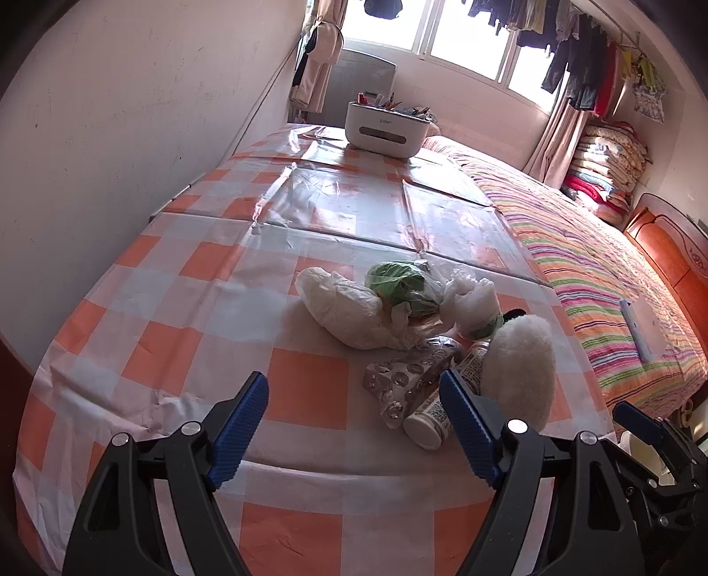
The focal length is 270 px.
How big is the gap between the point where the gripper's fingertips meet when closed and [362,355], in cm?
7.3

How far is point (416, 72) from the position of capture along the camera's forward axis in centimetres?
171.7

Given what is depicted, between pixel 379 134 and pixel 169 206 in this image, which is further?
pixel 379 134

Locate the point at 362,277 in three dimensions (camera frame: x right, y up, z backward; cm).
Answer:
(0.8, 2.3, -26.6)

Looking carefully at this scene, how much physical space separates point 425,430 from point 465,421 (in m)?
0.07

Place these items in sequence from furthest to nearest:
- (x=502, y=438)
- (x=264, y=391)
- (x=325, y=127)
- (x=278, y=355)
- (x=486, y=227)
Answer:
(x=325, y=127)
(x=486, y=227)
(x=278, y=355)
(x=264, y=391)
(x=502, y=438)

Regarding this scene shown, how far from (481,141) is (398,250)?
8.521 feet

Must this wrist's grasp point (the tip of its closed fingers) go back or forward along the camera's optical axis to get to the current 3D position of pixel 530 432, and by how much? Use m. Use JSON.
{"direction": "back", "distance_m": 0.065}

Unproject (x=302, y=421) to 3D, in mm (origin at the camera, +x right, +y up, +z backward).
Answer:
(-32, -76, -158)

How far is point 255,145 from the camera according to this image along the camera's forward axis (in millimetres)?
517

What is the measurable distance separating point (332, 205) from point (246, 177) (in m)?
0.16

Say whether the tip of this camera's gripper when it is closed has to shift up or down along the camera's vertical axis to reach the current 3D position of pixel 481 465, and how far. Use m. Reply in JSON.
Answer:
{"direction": "down", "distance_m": 0.018}

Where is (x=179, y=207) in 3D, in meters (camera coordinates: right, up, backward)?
(-0.236, 0.126, -0.297)

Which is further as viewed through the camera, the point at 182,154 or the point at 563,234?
the point at 563,234

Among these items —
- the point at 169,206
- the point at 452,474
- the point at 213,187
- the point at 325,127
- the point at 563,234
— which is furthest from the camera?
the point at 325,127

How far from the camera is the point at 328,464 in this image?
14.1cm

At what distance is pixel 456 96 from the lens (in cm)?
182.3

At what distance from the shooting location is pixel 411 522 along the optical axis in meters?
0.12

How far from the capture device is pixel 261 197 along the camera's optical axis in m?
0.34

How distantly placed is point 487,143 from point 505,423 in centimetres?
284.6

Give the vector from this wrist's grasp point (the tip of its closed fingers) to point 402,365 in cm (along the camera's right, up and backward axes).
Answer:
(3.4, -1.0, -5.0)

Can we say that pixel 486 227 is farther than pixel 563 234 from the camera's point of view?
No

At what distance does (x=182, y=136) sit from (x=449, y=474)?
75.2 cm

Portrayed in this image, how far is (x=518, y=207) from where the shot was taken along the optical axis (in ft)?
1.96

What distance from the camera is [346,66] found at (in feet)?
4.48

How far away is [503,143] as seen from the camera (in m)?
2.06

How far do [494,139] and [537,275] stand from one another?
252.4 centimetres
